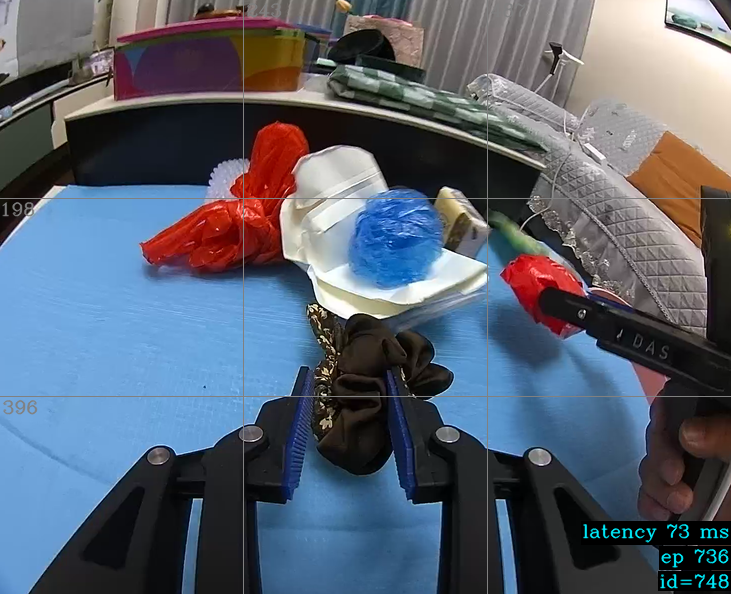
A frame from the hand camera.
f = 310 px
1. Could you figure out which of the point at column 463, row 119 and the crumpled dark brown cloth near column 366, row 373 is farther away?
The point at column 463, row 119, it's more distant.
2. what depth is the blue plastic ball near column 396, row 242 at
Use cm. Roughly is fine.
17 centimeters or so.
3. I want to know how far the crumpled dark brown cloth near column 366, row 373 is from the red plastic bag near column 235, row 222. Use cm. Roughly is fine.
Around 13 centimeters, point to point.
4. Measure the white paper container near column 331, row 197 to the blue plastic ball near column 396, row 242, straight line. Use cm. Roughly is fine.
Straight line: 5 centimeters.
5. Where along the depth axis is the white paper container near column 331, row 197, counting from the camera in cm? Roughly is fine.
Estimated at 19 centimeters.
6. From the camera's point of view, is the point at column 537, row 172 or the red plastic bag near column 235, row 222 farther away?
That would be the point at column 537, row 172.
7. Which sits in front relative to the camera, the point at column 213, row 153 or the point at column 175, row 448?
The point at column 175, row 448 is closest.
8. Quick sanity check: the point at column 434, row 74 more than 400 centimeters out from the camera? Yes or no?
No
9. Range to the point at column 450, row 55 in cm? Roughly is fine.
Depth: 153 centimeters.
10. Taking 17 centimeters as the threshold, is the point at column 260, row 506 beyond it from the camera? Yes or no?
No
